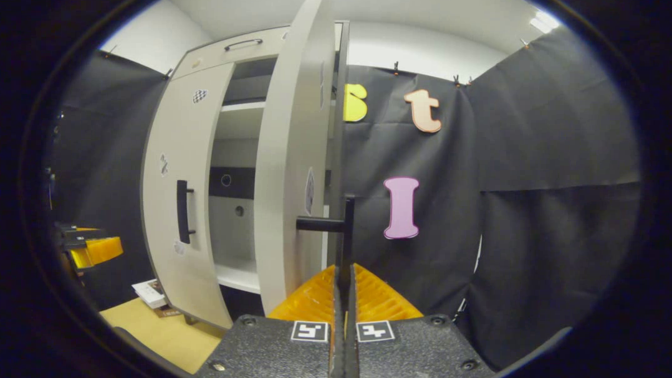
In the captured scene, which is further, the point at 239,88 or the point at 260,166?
the point at 239,88

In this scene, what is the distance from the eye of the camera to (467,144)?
0.68 meters

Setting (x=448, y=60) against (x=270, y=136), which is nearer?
(x=270, y=136)

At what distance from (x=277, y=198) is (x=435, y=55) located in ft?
3.68

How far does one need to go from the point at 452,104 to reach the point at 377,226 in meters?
0.68

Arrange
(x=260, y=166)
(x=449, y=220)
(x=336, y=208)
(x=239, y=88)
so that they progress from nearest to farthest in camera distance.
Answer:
(x=260, y=166), (x=336, y=208), (x=239, y=88), (x=449, y=220)

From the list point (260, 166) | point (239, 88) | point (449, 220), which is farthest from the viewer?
point (449, 220)

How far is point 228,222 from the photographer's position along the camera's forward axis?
675mm

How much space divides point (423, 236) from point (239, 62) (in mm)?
891

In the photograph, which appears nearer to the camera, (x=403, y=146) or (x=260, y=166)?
(x=260, y=166)

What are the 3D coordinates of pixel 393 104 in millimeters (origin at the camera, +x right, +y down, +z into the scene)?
(237, -404, 743)

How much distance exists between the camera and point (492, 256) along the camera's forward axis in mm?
574

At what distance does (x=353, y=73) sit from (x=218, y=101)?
64.1cm

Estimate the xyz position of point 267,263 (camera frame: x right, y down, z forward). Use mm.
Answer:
(-37, 45, 95)

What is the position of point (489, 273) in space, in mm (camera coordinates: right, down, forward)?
(630, 398, 569)

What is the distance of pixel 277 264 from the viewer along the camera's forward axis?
95mm

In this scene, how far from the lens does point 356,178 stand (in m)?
0.76

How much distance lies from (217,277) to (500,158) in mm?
1019

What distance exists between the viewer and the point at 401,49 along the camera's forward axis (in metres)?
0.73

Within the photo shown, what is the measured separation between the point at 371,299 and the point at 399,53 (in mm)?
1082

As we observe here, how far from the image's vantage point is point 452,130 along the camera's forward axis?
2.259ft

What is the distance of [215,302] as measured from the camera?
355 mm

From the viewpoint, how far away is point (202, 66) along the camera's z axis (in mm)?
357
